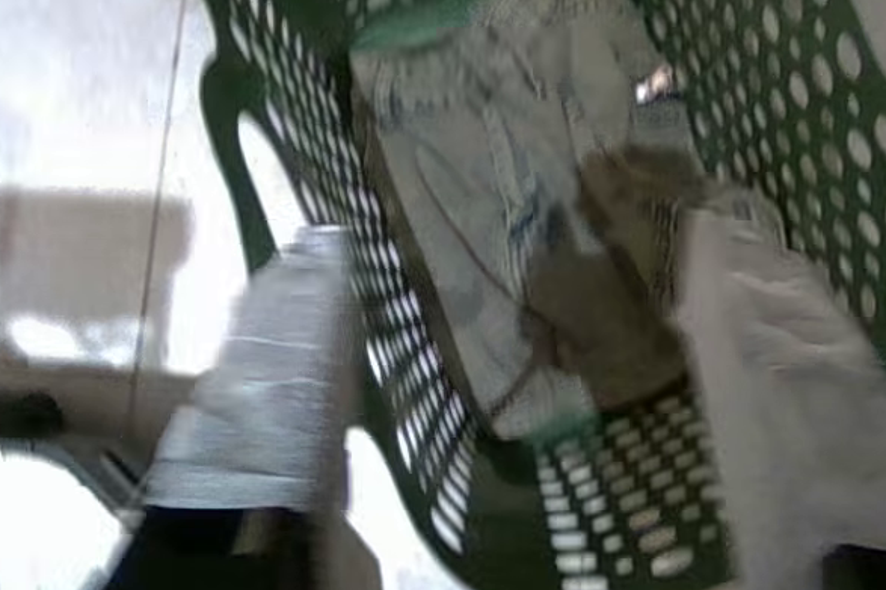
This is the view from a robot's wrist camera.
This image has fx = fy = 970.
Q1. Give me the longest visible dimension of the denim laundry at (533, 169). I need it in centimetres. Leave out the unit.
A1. 29

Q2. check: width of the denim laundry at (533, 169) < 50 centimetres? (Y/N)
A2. Y

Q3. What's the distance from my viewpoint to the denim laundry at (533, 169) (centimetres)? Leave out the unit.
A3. 64

